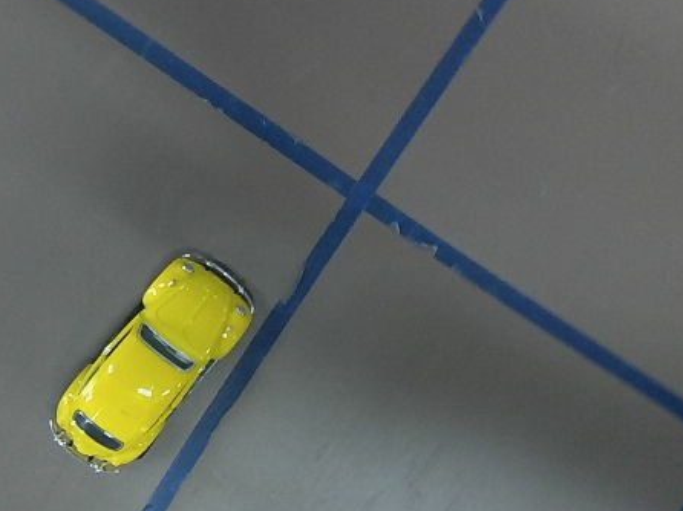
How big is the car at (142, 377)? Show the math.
True span ≈ 11.4 cm
Opposite edges: (78, 458), (229, 269)
Span in pixels = √((229 - 78)² + (458 - 269)²) = 242 px
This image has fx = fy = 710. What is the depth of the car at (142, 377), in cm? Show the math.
Distance = focal length · true span / span in pixels = 710 · 11.4 / 242 = 33.4 cm
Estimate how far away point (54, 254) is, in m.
0.341
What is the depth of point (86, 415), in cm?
31.6
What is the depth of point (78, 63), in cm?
32.9
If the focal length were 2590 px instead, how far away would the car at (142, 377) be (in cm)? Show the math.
Distance = focal length · true span / span in pixels = 2590 · 11.4 / 242 = 122.0 cm
